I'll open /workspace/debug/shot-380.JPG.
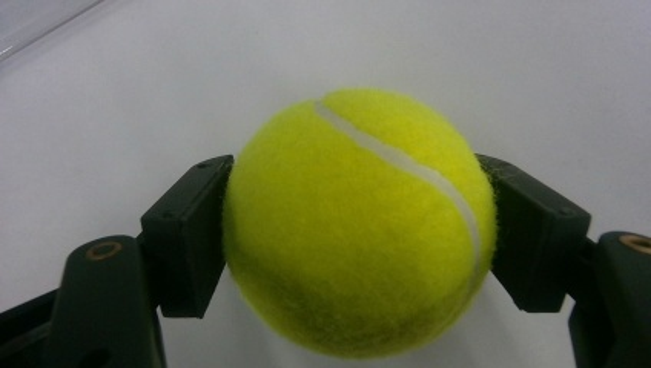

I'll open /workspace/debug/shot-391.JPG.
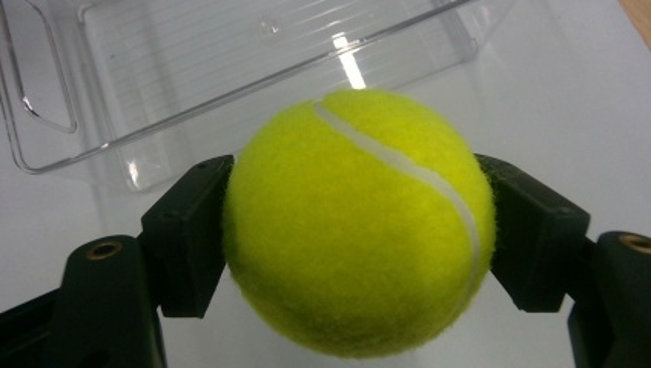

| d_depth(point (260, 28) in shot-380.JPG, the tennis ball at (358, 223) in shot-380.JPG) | 2.7 inches |
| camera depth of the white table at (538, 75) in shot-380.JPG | 4.8 inches |
